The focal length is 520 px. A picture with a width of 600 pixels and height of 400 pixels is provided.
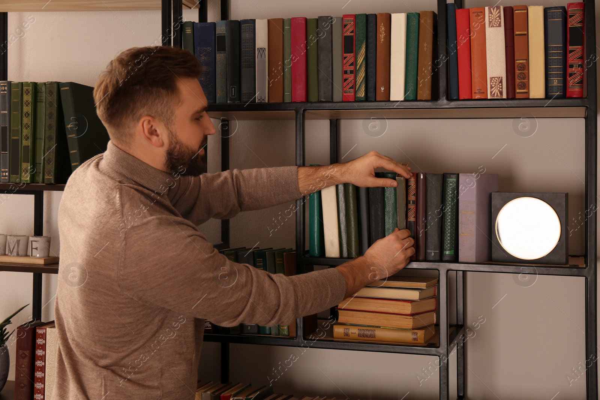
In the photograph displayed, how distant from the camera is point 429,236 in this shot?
1347mm

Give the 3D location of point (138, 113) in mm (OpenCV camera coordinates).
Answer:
(-368, -198, 1183)

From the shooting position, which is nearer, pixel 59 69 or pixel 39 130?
pixel 39 130

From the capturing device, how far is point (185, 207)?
1.42m

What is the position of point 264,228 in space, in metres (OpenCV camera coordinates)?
(-0.13, 0.10, 1.81)

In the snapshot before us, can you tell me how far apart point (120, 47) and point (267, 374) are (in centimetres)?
130

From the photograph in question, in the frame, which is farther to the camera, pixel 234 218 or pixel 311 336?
pixel 234 218

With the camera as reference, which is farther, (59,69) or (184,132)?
(59,69)

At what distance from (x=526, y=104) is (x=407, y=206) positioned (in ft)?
1.25

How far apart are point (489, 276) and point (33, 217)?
166 centimetres

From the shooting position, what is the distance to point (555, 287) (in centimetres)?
155

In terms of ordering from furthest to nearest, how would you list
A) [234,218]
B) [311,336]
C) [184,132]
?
[234,218] > [311,336] > [184,132]

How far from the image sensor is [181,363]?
1210 millimetres

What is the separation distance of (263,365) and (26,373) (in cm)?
75

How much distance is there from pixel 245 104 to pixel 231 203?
0.92ft

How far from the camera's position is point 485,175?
134 cm

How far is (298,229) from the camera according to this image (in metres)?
1.44

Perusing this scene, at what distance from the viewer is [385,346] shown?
1369 millimetres

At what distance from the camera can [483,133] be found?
1.60 metres

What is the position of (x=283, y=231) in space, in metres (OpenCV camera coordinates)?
(-0.06, 0.11, 1.79)

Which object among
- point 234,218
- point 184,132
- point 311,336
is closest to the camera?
point 184,132

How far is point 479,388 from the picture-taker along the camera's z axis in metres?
1.62

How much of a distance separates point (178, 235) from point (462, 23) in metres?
0.86
